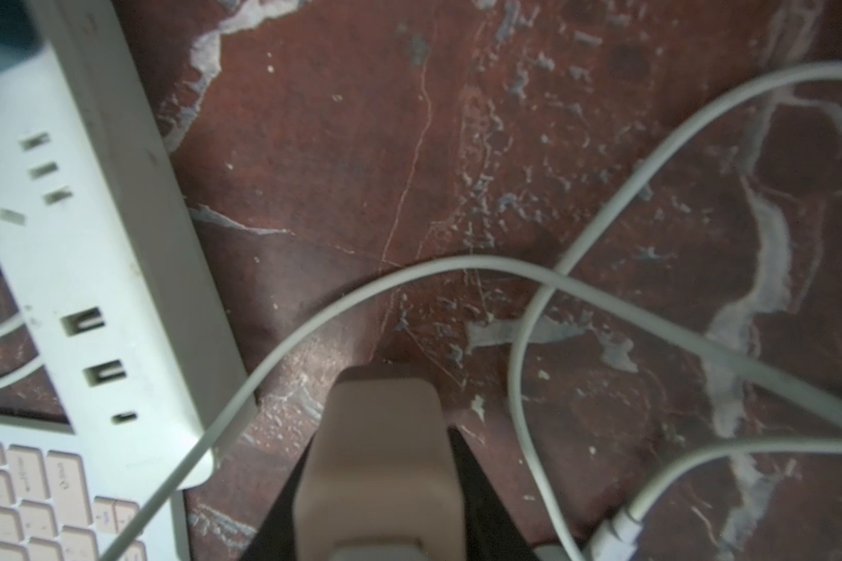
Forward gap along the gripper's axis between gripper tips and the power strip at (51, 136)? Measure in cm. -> Approximately 2.2 cm
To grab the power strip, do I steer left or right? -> Left
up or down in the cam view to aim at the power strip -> Up
